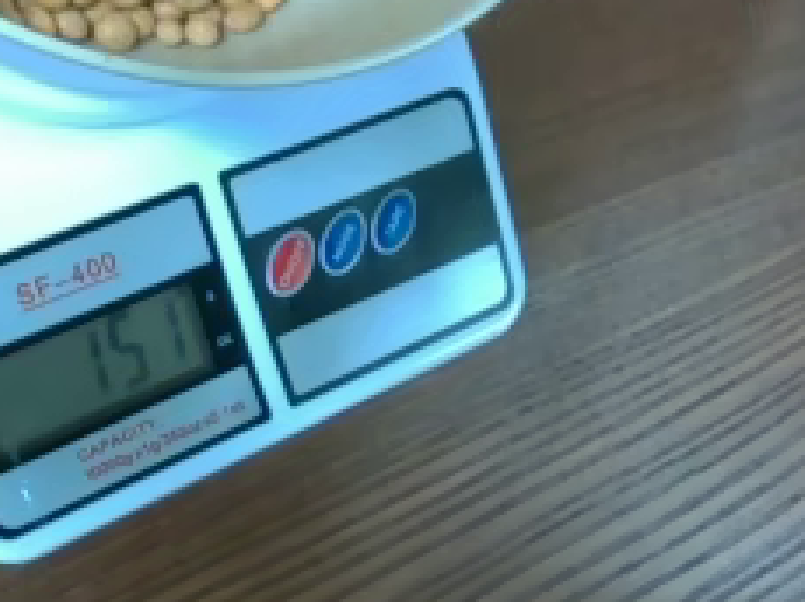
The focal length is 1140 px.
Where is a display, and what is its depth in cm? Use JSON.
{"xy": [103, 369], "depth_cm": 24.3}
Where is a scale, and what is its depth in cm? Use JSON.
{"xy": [148, 285], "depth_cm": 24.3}
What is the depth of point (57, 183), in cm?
23.0
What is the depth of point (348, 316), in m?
0.27
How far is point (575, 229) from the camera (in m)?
0.31
